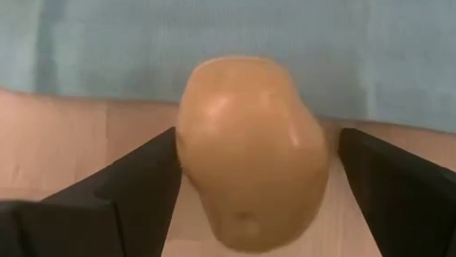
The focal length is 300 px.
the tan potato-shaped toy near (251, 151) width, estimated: 44 millimetres
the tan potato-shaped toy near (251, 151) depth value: 87 millimetres
